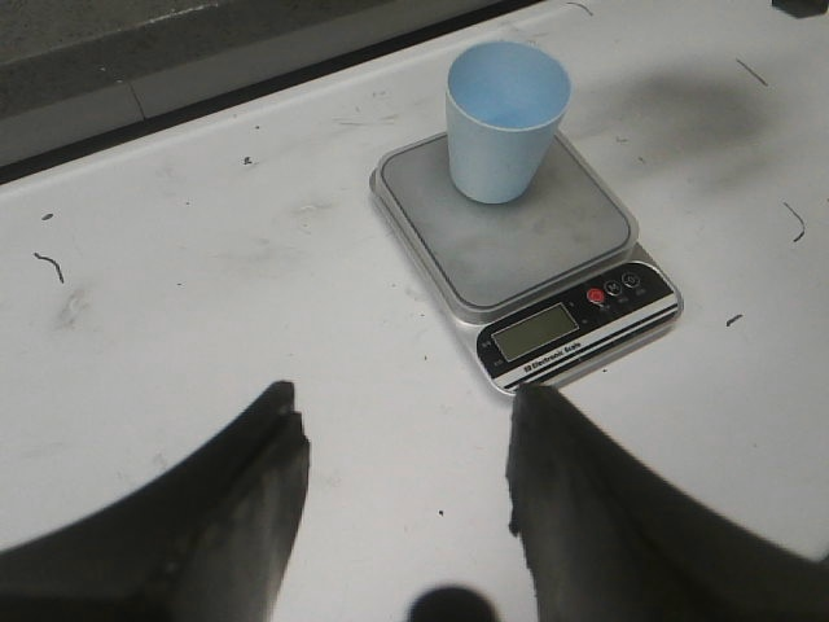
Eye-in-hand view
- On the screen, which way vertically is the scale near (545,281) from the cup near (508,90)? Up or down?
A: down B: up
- A: down
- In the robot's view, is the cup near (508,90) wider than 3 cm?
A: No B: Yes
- B: Yes
